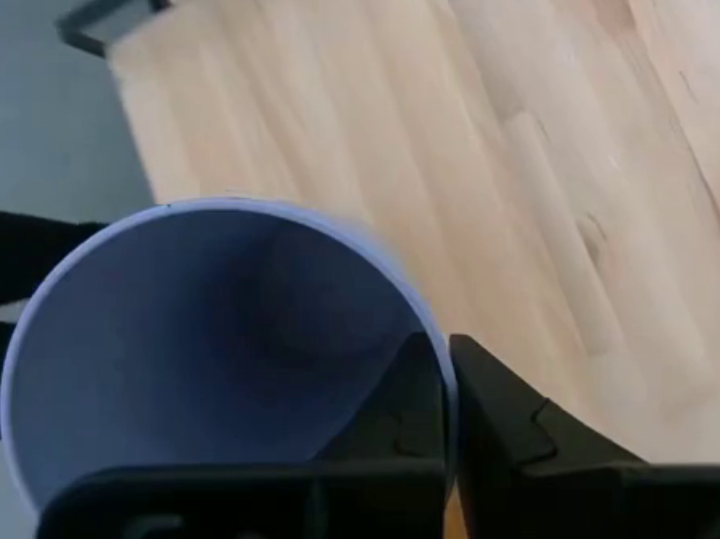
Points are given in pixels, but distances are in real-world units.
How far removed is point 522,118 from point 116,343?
0.345 m

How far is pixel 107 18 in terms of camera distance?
30.2 centimetres

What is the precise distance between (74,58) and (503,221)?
1634mm

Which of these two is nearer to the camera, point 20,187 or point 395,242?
point 395,242

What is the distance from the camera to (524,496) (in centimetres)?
5.9

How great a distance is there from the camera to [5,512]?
1.561 m

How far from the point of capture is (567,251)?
1.243ft

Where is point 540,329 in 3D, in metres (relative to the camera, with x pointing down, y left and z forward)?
(0.029, -0.088, 0.247)

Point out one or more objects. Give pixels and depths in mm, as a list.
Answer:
- lavender cup (213, 343): 157 mm

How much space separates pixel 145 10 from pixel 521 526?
0.339 m

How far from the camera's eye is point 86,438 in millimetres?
114

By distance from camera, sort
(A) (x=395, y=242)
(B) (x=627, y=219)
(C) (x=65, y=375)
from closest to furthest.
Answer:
(C) (x=65, y=375) → (A) (x=395, y=242) → (B) (x=627, y=219)

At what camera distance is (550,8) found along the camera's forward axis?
379 millimetres

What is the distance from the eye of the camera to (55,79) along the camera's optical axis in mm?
1543

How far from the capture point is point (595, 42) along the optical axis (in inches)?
14.56

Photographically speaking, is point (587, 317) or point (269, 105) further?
point (587, 317)

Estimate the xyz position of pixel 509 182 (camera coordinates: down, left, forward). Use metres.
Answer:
(-0.042, -0.073, 0.250)

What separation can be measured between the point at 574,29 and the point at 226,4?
24.8 cm
